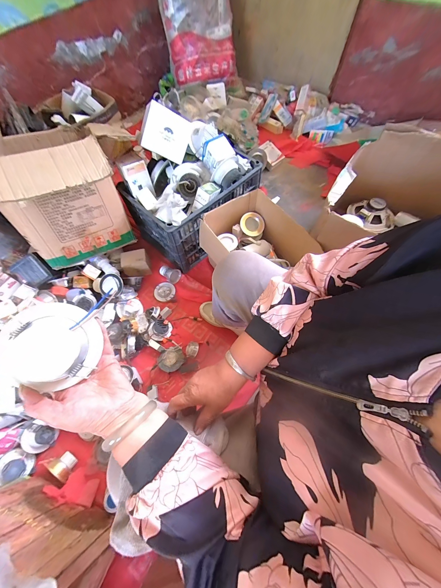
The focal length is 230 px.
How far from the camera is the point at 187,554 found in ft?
0.73

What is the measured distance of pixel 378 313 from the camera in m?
0.20

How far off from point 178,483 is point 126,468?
6.9cm

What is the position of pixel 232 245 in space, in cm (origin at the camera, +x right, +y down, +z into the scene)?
(5.0, -20.0, 93.2)

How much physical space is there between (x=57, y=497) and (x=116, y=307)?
0.57 m

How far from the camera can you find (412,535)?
13.4 centimetres

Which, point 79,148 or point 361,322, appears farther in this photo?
point 79,148

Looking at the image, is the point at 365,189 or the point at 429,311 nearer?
the point at 429,311

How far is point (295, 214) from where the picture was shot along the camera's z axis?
3.918 feet

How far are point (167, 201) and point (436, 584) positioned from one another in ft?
2.82

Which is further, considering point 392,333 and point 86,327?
point 86,327

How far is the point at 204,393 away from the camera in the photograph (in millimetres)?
346

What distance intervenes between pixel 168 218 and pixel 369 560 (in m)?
0.82

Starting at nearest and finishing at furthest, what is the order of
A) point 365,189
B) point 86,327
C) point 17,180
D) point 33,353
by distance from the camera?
point 33,353
point 86,327
point 17,180
point 365,189

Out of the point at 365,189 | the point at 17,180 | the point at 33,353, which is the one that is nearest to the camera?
the point at 33,353

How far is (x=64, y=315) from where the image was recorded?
0.28 meters

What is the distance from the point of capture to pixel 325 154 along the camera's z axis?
1.28 metres

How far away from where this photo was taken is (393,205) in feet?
3.05

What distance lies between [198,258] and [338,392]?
872 mm

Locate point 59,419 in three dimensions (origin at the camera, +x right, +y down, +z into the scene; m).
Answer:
(-0.179, 0.140, 0.251)

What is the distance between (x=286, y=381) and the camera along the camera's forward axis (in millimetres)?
294

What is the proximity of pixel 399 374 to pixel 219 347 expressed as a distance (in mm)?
692

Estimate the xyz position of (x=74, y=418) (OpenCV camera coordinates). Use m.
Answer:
(-0.166, 0.142, 0.257)
